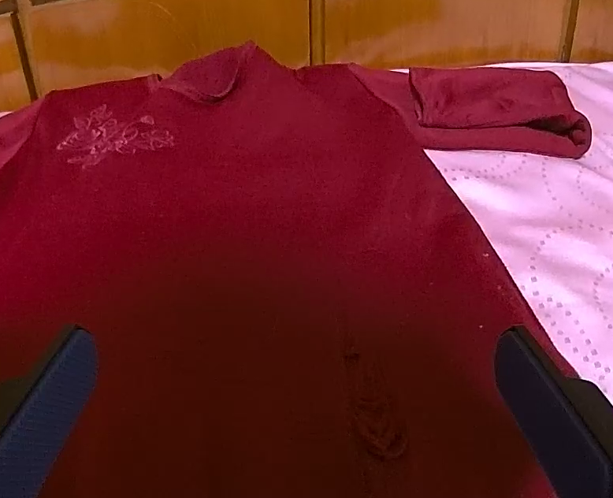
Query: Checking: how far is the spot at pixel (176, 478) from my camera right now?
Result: 19.1 cm
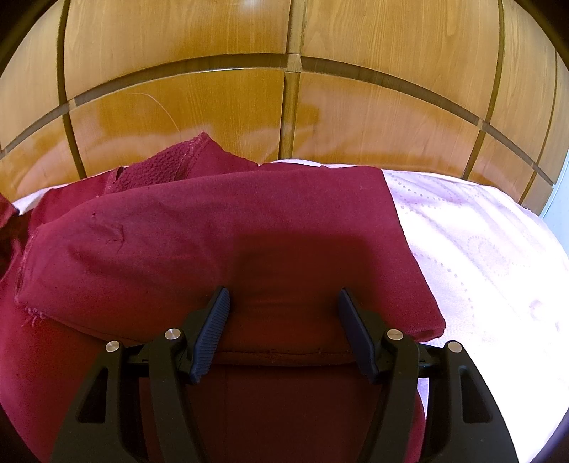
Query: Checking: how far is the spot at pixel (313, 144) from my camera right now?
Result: 30.7 cm
